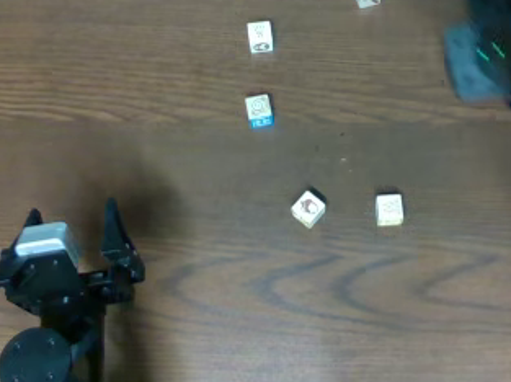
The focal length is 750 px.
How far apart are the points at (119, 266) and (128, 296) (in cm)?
3.5
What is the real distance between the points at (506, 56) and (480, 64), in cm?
13.1
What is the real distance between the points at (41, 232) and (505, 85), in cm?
47.6
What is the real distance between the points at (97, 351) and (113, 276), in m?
0.07
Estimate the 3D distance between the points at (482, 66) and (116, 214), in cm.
38.0
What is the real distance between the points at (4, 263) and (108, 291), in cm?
10.0
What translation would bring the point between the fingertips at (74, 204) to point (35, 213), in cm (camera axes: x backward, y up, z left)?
1.0, -0.8, 3.6
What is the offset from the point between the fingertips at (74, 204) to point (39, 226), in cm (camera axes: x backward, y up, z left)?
0.1, -2.1, 3.4
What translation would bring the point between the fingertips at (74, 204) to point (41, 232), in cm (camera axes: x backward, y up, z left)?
-0.1, -2.8, 3.3
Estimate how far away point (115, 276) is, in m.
0.69
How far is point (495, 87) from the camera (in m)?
0.66
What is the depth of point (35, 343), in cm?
59.5
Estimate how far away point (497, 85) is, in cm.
66.0
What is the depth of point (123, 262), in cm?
71.1
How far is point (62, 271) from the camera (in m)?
0.69
